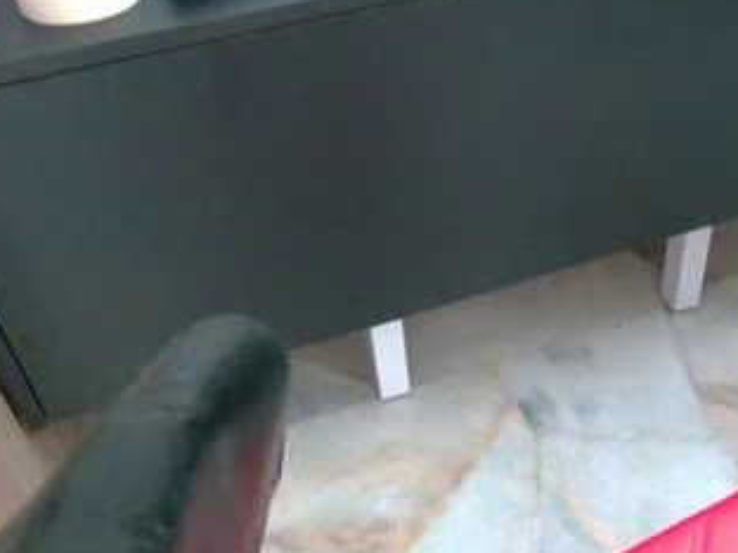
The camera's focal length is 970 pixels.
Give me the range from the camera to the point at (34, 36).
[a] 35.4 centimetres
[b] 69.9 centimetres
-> [b] 69.9 centimetres
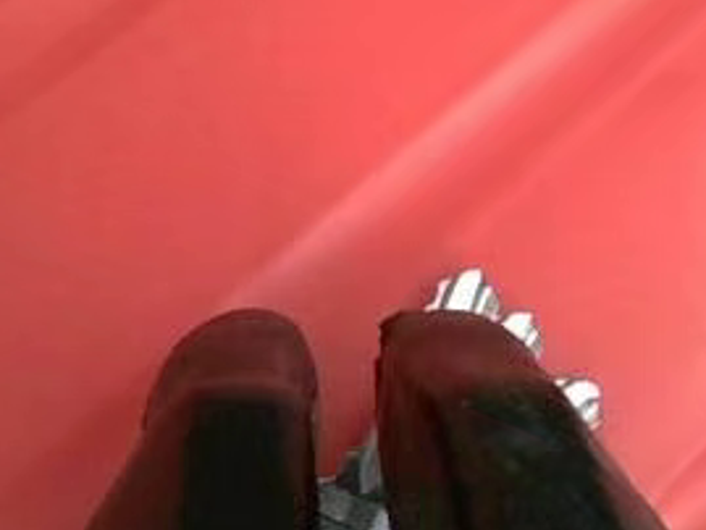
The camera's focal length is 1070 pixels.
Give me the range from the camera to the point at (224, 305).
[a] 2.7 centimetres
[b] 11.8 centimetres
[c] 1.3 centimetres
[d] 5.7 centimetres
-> [b] 11.8 centimetres
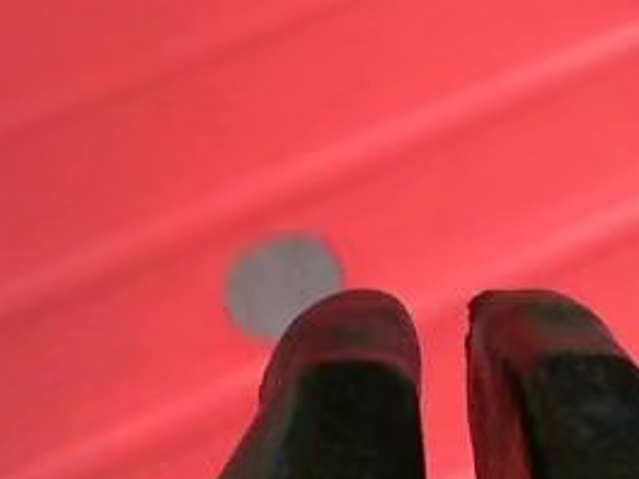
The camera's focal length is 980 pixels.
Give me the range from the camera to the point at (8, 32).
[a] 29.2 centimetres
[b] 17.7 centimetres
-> [a] 29.2 centimetres
